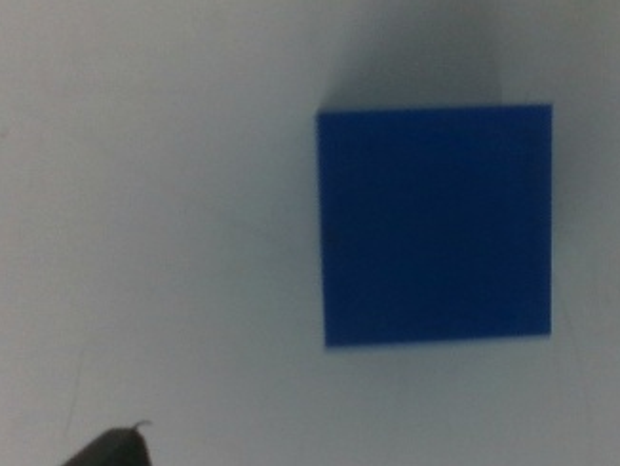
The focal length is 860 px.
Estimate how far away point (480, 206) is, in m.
0.189
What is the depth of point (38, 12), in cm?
21.3
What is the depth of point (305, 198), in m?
0.233
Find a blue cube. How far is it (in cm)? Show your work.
Location: (436, 227)
Edge pixels: (433, 106), (439, 340)
Apparent span = √((439 − 433)² + (340 − 106)²) = 234 px
Physical span ≈ 5.2 cm
Depth = focal length × physical span / apparent span = 860 × 5.2 / 234 = 19.1 cm
